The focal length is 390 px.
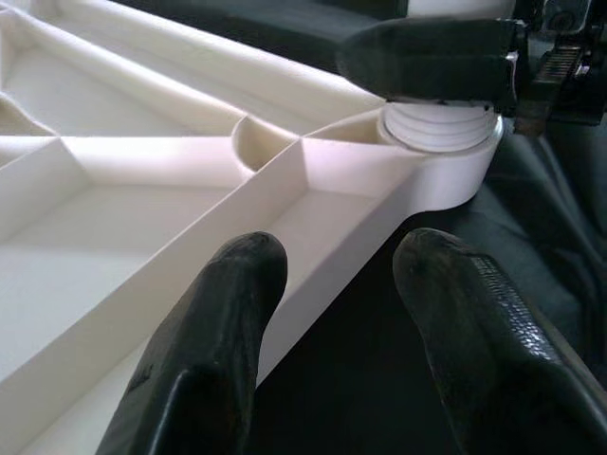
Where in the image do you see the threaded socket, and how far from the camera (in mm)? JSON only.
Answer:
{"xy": [441, 128], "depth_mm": 155}

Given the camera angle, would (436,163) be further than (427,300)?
Yes

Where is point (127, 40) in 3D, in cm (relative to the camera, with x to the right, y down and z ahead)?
(-13.8, -14.8, 30.3)

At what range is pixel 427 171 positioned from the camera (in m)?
0.164

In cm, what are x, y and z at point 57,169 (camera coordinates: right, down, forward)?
(-12.2, -3.0, 19.2)

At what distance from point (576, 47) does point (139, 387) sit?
0.142 meters

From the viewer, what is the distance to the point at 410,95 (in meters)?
0.133

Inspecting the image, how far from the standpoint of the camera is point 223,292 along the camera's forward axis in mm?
67

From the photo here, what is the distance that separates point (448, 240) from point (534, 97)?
2.88 inches

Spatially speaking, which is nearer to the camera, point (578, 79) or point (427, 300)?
point (427, 300)

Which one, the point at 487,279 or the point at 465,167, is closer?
the point at 487,279

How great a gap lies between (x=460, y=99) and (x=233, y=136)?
0.096 metres

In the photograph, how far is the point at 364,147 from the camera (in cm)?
15.7

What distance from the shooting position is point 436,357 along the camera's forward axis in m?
0.077

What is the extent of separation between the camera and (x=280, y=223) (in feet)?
0.534

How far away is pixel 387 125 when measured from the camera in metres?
0.167

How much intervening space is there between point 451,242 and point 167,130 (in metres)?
0.188

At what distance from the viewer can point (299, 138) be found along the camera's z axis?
0.525 ft
